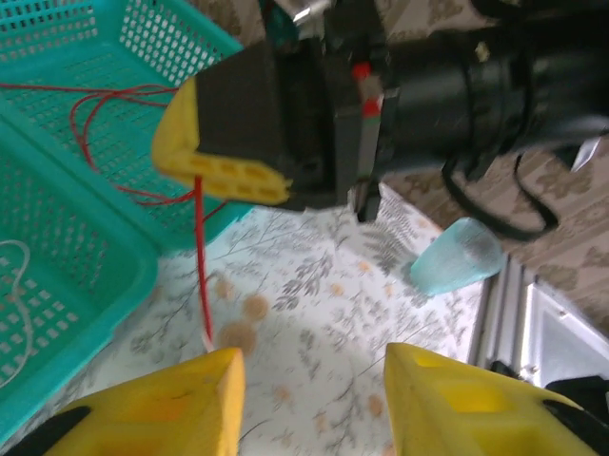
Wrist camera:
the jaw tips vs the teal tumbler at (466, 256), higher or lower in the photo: lower
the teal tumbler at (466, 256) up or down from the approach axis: down
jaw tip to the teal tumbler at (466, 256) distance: 0.38m
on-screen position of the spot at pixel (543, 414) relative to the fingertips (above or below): below
